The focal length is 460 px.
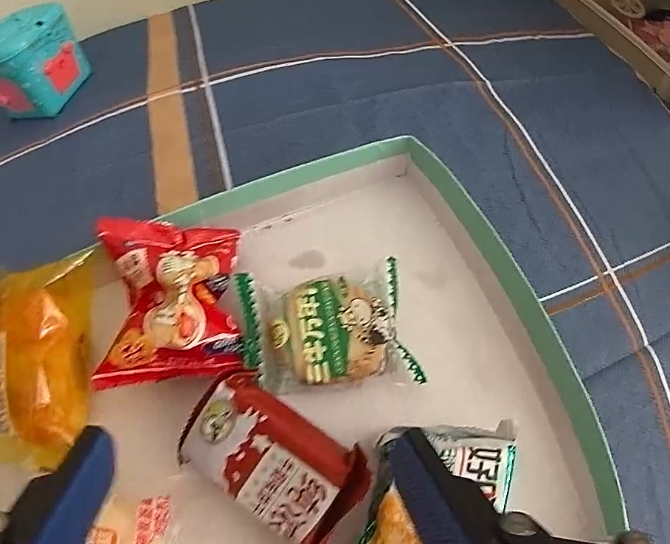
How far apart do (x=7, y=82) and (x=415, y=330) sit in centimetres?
35.6

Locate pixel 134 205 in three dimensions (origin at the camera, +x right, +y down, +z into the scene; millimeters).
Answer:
(-121, -43, 258)

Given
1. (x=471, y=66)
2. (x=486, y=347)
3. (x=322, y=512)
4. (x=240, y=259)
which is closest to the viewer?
(x=322, y=512)

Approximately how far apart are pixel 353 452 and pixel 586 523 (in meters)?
0.123

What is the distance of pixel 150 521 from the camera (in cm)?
14.0

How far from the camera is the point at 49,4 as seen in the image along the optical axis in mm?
275

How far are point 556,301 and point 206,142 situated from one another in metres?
0.231

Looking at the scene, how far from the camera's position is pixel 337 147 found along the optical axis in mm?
274

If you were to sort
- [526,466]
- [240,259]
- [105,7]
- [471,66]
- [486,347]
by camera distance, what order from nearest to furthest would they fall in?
[526,466] → [486,347] → [240,259] → [471,66] → [105,7]

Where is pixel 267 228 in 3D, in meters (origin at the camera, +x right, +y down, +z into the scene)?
(-0.036, -0.024, 0.244)

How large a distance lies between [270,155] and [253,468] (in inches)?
7.33

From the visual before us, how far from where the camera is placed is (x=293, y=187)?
0.238 m

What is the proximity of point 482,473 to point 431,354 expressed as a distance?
0.214 ft

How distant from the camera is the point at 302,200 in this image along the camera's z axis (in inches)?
9.64

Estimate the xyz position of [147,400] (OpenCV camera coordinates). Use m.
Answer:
(-0.088, 0.061, 0.195)

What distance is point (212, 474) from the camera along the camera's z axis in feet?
0.520

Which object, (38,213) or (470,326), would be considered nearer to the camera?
(470,326)

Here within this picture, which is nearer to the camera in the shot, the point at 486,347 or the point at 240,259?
the point at 486,347

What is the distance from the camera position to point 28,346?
15.7 centimetres

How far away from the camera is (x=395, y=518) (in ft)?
0.486

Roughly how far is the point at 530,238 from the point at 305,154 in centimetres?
14.1

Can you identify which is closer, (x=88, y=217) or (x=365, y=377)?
(x=365, y=377)

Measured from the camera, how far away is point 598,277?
0.229 meters
